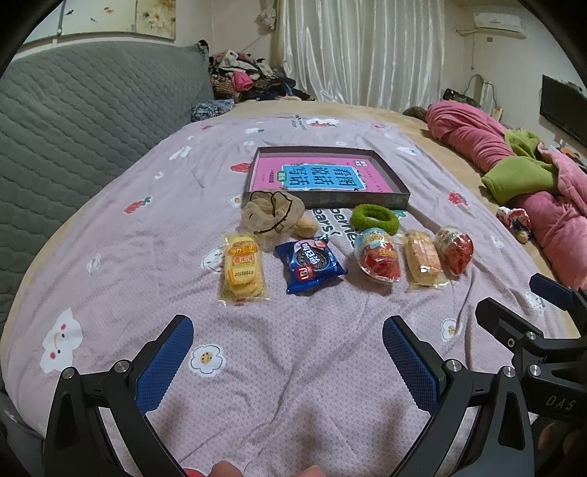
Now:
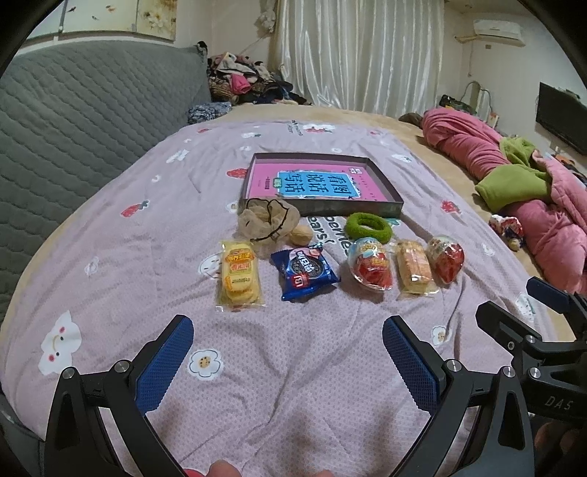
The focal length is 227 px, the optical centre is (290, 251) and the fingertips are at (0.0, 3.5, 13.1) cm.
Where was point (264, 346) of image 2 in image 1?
[268, 341]
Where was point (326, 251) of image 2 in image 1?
[332, 243]
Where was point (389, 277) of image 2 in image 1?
[397, 269]
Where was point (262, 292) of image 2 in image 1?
[266, 286]
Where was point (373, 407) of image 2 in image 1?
[382, 404]
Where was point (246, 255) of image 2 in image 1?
[249, 247]
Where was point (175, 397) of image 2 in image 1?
[175, 394]
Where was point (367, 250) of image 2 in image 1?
[374, 240]
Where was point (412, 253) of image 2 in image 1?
[420, 244]
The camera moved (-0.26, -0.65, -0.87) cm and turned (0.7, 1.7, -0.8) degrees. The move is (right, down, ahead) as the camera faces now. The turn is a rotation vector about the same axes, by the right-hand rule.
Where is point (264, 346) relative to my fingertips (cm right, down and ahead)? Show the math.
In image 1: (268, 341)
Lens distortion: small
With the camera's turn undone = (268, 341) rotated by (-0.7, -1.7, 0.8) degrees = (260, 344)
Disparity in x = 260 - 264 = -4 px, too small to triangulate
Estimated depth ~ 21.3 cm
Right of the camera ~ -2.6 cm
Down from the camera ~ 9.5 cm
From the fingertips = (right, down, depth) - fingertips = (-2.6, 9.5, 21.3) - (0.0, 3.5, 13.1) = (-2.6, 6.0, 8.2) cm
Between the fingers? no
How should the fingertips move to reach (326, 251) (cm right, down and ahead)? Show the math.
In image 1: (332, 243)
Lens distortion: small
With the camera's turn undone = (332, 243) rotated by (-0.7, -1.7, 0.8) degrees = (325, 246)
Disparity in y = 246 - 251 = -5 px, too small to triangulate
Estimated depth ~ 32.7 cm
Right of the camera = (x - centre x) * depth / focal length = (326 - 290) * 32.7 / 227 = 5.2 cm
Down from the camera = (y - centre y) * depth / focal length = (251 - 251) * 32.7 / 227 = 0.0 cm
From the fingertips = (right, down, depth) - fingertips = (5.2, 0.0, 32.7) - (0.0, 3.5, 13.1) = (5.2, -3.5, 19.6) cm
Between the fingers? no
